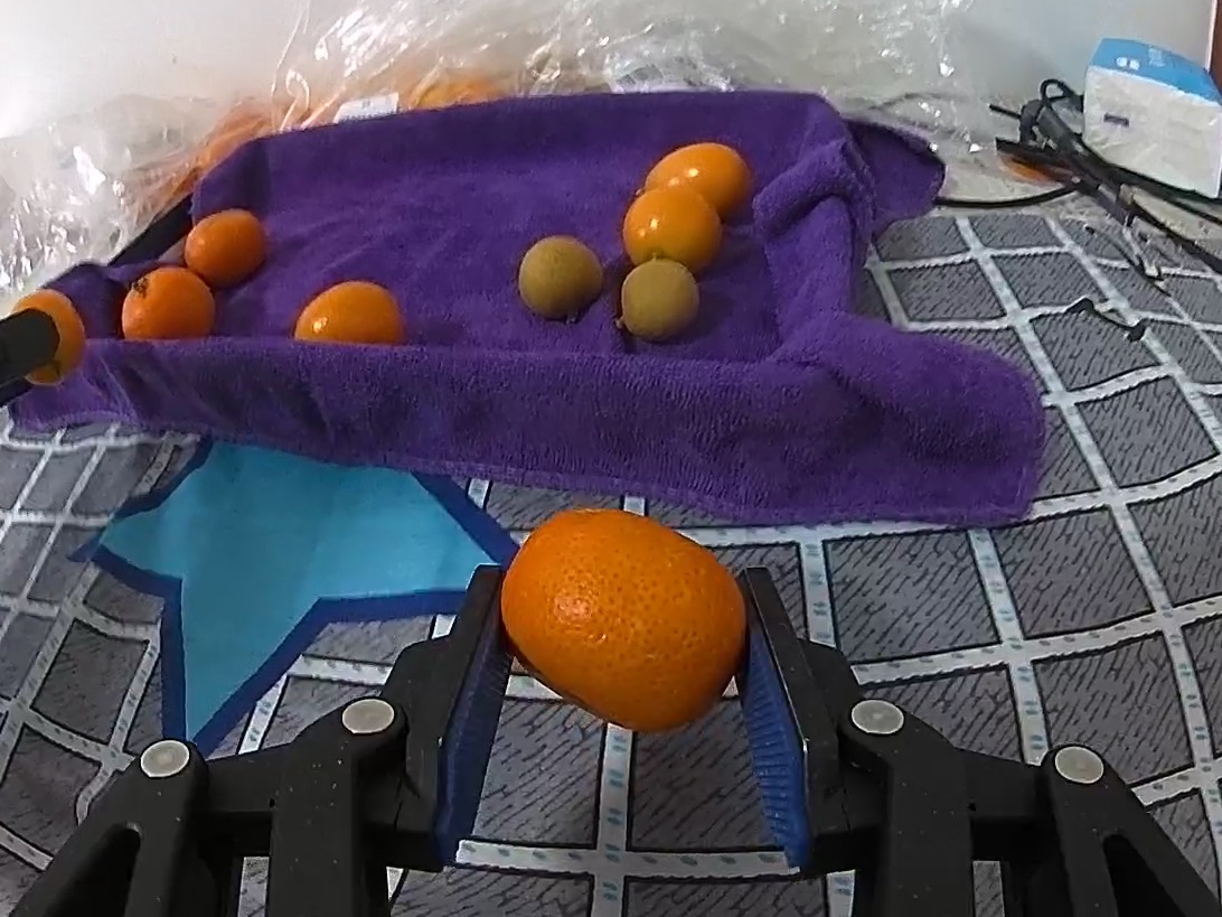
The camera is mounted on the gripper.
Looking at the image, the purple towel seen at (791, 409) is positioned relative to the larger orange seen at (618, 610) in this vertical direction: up.
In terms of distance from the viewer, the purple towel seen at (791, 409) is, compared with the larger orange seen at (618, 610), farther.
